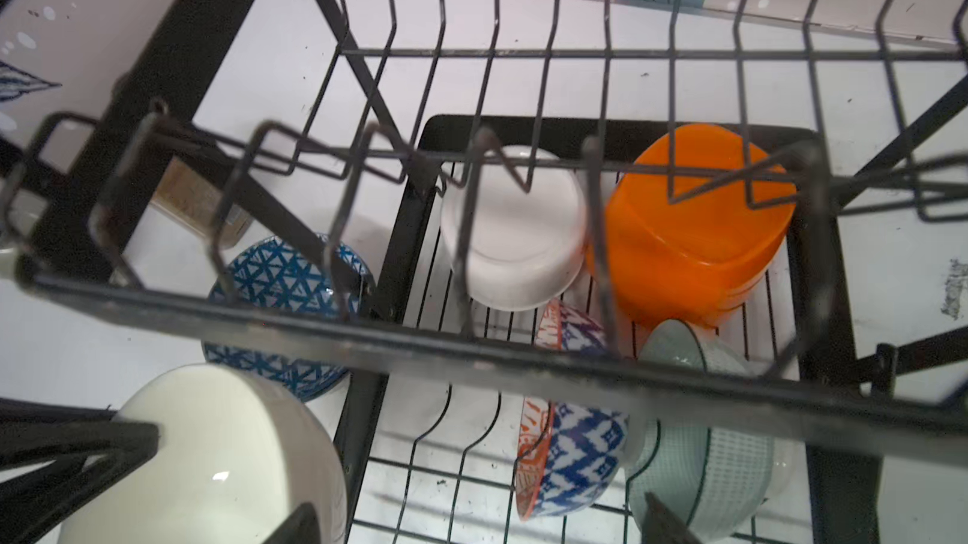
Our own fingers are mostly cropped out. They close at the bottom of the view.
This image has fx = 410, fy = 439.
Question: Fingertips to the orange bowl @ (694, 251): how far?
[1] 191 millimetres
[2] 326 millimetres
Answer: 1

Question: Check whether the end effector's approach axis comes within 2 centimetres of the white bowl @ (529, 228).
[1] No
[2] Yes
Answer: 1

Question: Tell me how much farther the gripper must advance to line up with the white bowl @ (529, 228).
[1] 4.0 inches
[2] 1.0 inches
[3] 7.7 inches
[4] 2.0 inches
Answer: 3

